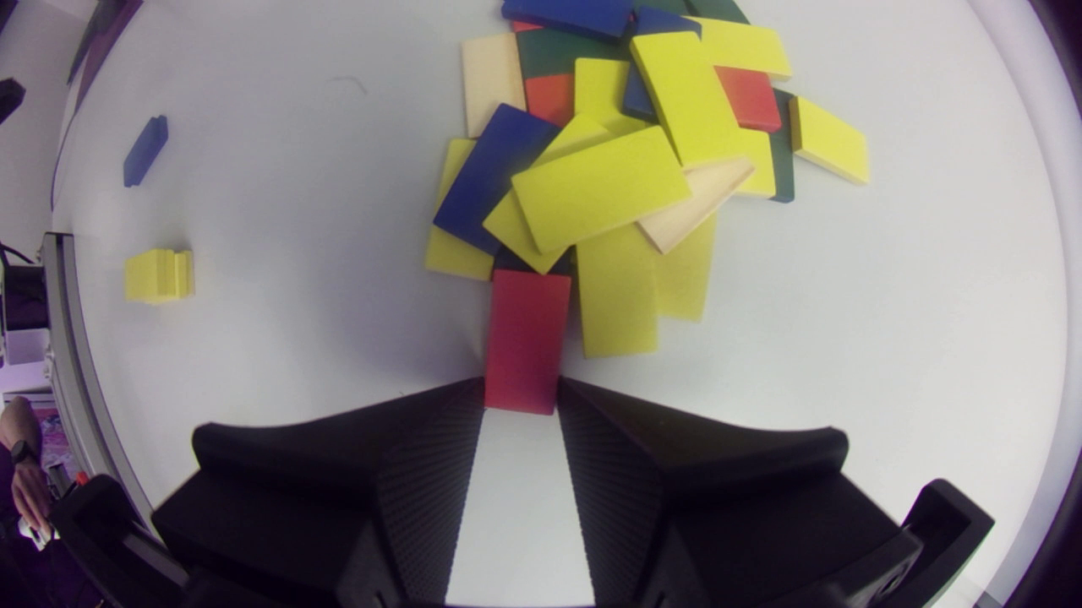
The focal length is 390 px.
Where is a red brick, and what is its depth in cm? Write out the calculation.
Position in the image: (526, 337)
Endpoints: (487, 338), (562, 345)
Apparent size = sqrt((562 - 487)^2 + (345 - 338)^2) = 75 px
True size ≈ 2.4 cm
Distance = focal length * true size / apparent size = 390 * 2.4 / 75 = 12.5 cm
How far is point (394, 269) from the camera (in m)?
0.121
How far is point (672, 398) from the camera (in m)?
0.113
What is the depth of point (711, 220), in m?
0.103
